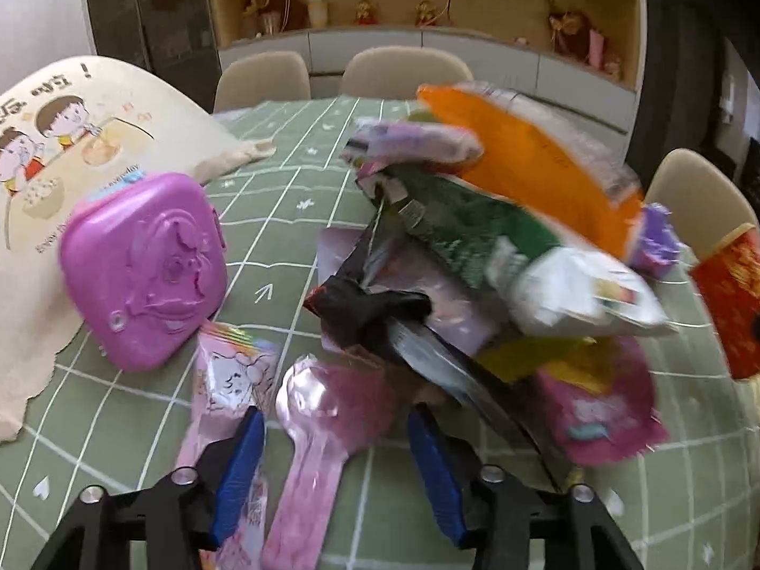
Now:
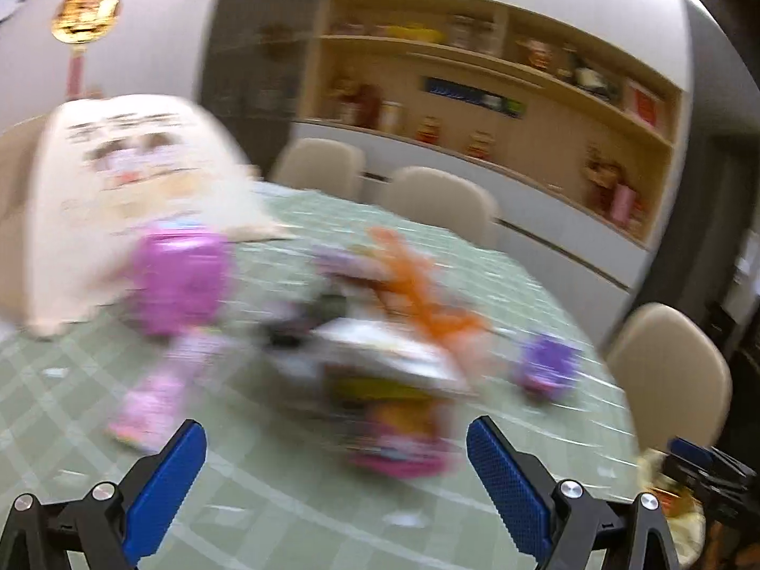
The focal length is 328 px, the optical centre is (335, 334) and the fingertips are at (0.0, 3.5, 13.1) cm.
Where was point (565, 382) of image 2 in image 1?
[670, 256]
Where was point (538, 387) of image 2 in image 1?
[650, 266]
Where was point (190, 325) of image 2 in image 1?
[191, 328]
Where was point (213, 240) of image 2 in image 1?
[167, 182]
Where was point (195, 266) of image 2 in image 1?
[160, 233]
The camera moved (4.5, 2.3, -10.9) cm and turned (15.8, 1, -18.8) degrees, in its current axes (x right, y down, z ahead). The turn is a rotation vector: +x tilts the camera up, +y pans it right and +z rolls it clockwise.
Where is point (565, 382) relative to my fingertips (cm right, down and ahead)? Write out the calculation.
In image 1: (670, 256)
Lens distortion: too large to triangulate
Depth by eye: about 25.8 cm
Right of the camera: about 22.4 cm
Down from the camera: about 4.7 cm
From the fingertips = (right, down, depth) - fingertips = (22.4, 4.7, 25.8) - (0.0, 3.5, 13.1) = (22.4, 1.2, 12.7) cm
Between the fingers? no
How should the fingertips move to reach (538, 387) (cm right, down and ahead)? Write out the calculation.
In image 1: (650, 266)
Lens distortion: too large to triangulate
Depth by eye: about 27.0 cm
Right of the camera: about 19.7 cm
Down from the camera: about 5.1 cm
From the fingertips = (right, down, depth) - fingertips = (19.7, 5.1, 27.0) - (0.0, 3.5, 13.1) = (19.7, 1.6, 13.9) cm
Between the fingers? no
